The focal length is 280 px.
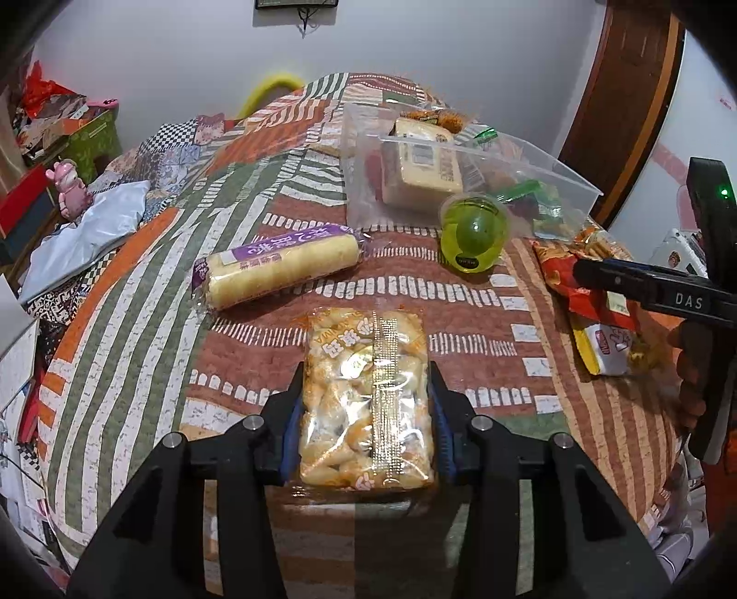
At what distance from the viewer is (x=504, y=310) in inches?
6.52

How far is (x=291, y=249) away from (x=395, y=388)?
0.10 m

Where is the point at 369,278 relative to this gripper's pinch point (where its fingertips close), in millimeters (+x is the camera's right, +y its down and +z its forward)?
(0, -46, 45)

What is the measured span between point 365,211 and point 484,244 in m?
0.09

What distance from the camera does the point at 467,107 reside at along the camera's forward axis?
1.42 metres

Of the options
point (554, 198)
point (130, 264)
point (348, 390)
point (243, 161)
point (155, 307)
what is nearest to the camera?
point (348, 390)

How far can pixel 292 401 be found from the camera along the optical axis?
0.286ft

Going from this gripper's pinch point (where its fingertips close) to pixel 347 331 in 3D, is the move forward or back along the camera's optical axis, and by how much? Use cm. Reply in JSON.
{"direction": "back", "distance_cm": 2.8}

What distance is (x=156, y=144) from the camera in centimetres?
62.3

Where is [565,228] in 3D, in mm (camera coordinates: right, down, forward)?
(201, -71, 234)

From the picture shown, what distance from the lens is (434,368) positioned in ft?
0.36

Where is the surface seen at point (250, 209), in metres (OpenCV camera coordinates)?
(-0.100, -0.074, 0.216)

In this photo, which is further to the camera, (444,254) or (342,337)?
(444,254)

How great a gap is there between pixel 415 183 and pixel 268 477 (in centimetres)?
19.2

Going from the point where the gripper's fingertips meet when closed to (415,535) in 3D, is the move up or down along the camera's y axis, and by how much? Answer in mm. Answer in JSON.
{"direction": "down", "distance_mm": 61}

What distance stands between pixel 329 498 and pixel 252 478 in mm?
54

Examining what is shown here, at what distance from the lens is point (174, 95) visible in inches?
36.09

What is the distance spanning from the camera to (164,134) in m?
0.63

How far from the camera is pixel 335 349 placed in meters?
0.10

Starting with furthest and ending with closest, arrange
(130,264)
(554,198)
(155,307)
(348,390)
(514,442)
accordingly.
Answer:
(554,198) > (130,264) > (155,307) > (348,390) > (514,442)

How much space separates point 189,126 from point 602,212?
1.78 metres

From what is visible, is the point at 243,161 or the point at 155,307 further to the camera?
the point at 243,161

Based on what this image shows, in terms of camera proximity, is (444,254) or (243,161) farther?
(243,161)

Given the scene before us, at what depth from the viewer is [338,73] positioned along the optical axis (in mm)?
556

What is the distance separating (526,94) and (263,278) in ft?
7.11

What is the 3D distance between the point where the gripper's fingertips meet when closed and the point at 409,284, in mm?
66

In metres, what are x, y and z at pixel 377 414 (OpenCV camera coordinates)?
(0.003, 0.038, 0.088)
